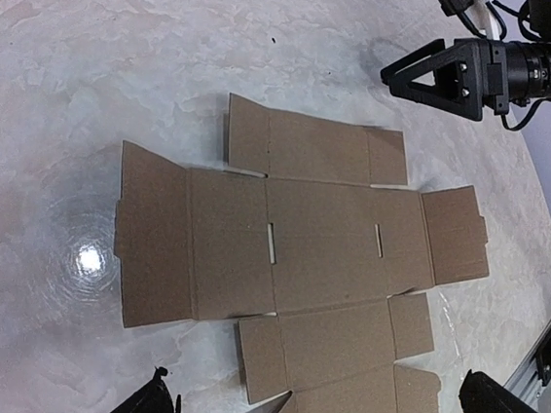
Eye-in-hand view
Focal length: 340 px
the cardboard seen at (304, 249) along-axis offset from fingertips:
6.6 inches
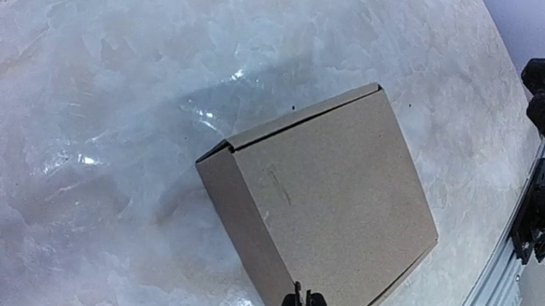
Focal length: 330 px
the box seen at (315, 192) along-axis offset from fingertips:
2.5 inches
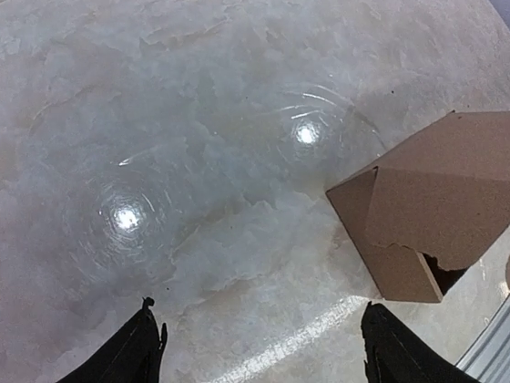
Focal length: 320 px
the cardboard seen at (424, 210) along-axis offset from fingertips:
2.0 inches
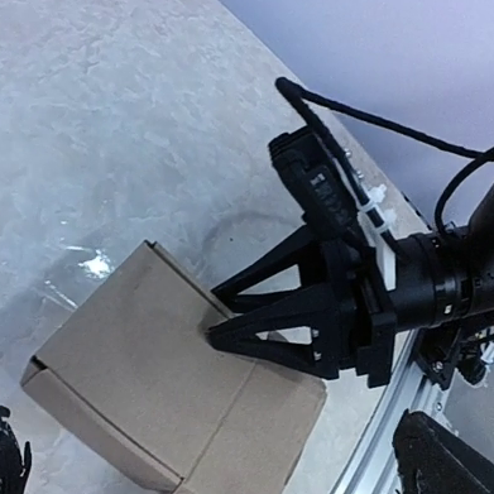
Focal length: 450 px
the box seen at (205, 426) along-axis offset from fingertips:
3.8 inches
